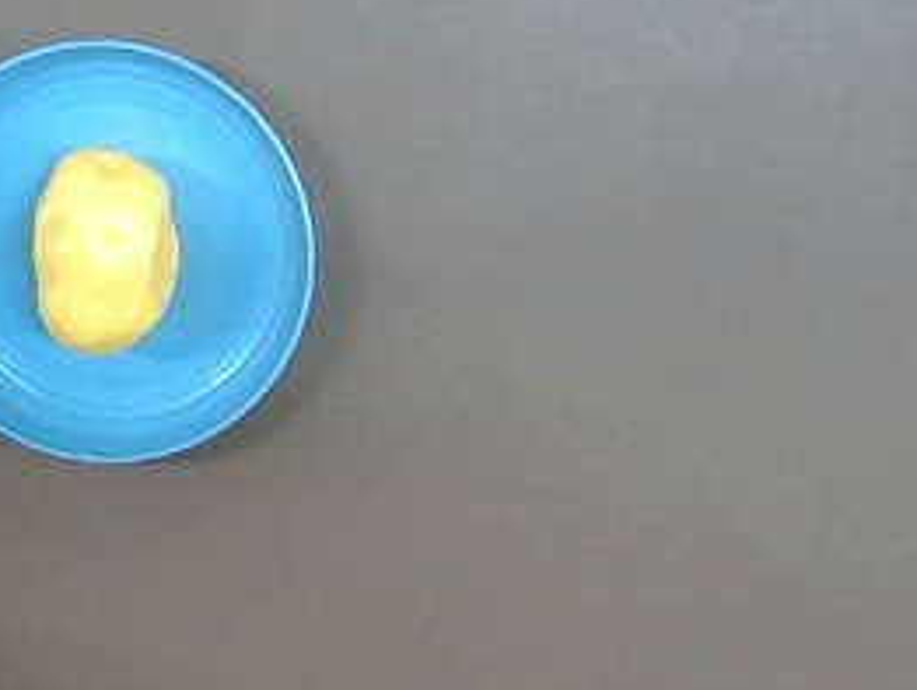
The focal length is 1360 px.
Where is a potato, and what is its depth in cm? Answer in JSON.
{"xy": [103, 257], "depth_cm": 60.4}
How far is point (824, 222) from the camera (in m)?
0.641
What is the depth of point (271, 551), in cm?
68.0
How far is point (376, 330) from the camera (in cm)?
65.9
